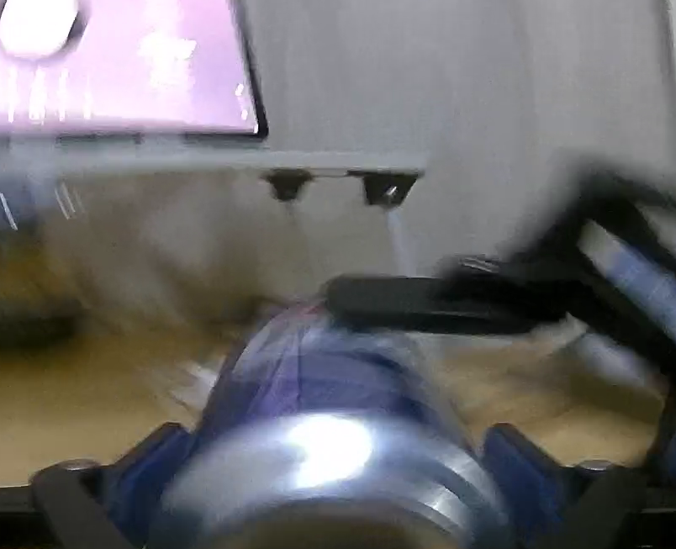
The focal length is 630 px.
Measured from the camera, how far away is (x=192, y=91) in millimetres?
414

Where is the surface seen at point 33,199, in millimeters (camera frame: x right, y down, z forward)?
(-339, -84, 640)

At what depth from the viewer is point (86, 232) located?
0.715 meters

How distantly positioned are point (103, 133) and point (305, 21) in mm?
466

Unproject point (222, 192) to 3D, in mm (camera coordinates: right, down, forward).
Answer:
(-141, -101, 758)

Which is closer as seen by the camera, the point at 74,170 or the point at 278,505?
the point at 278,505

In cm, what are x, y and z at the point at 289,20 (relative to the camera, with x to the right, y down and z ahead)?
(-6.1, -32.0, 74.8)

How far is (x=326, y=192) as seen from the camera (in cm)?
80.9

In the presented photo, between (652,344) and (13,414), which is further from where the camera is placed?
(13,414)

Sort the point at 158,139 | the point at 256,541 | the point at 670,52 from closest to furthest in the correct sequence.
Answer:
the point at 256,541
the point at 158,139
the point at 670,52

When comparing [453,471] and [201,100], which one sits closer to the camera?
[453,471]

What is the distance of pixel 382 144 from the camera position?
81.1 centimetres

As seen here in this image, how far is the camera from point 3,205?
2.037 feet

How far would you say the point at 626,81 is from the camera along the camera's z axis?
0.951 meters

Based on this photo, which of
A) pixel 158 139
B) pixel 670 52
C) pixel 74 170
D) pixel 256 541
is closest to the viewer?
pixel 256 541

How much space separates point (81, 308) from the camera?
2.399 ft

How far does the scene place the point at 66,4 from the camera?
1.239 ft

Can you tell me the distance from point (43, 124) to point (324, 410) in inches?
12.57

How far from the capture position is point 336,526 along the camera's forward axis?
8.9 cm

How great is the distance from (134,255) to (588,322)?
69.0 centimetres

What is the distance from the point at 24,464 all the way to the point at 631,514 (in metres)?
0.407

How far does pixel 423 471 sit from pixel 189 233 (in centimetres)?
70.6

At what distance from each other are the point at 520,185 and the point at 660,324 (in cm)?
78.8
